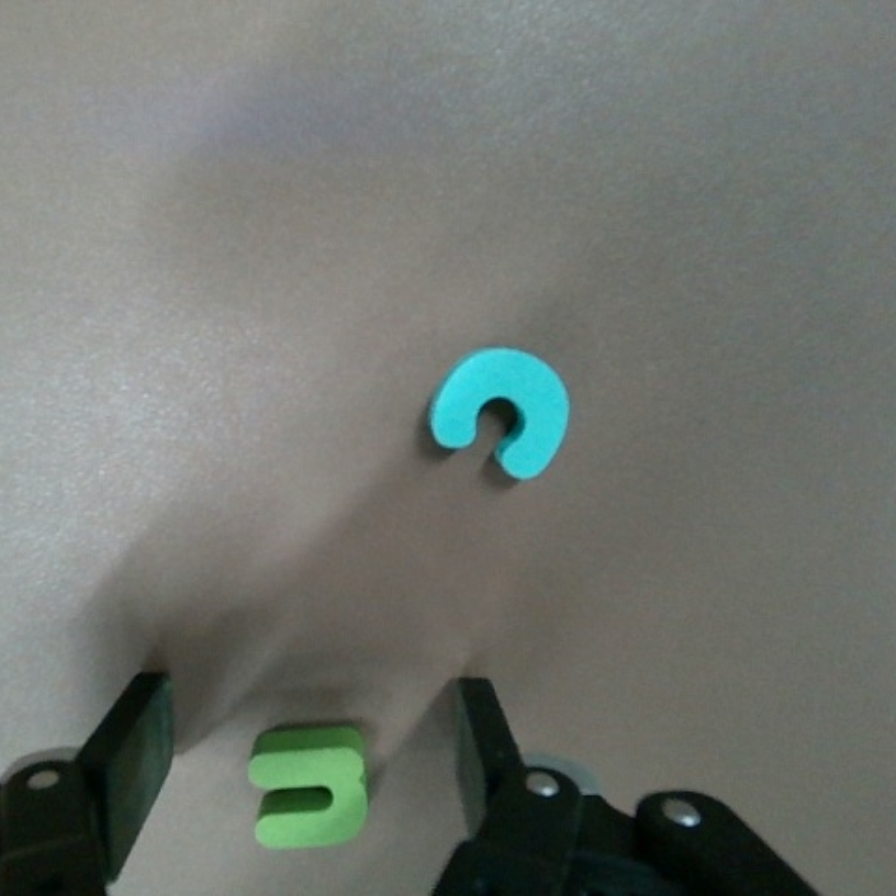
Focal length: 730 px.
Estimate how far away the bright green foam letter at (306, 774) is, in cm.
15.4
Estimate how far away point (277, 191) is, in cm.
13.1
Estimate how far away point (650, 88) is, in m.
0.130
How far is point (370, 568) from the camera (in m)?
0.146
